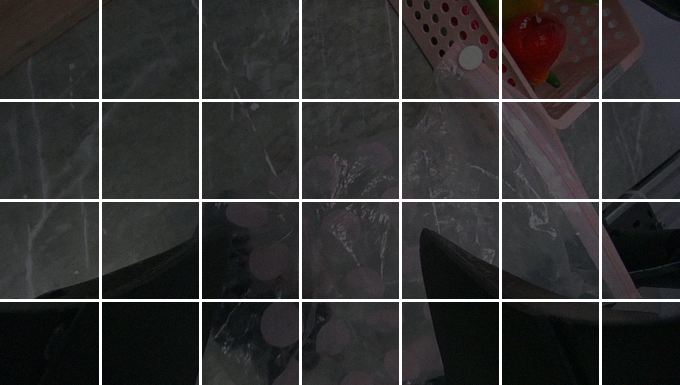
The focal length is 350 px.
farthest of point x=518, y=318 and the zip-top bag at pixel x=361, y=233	zip-top bag at pixel x=361, y=233
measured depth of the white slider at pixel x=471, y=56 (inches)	9.5
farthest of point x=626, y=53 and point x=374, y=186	point x=626, y=53
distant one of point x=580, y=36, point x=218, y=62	point x=580, y=36
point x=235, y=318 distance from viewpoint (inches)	7.9
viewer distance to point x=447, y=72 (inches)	10.0
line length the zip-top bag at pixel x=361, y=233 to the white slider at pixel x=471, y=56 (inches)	5.7
